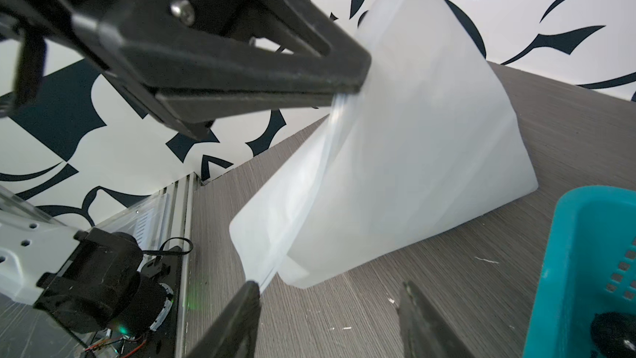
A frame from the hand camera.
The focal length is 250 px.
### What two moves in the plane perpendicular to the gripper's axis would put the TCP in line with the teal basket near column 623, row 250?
Right: 228 millimetres, then down: 66 millimetres

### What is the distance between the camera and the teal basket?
About 196 millimetres

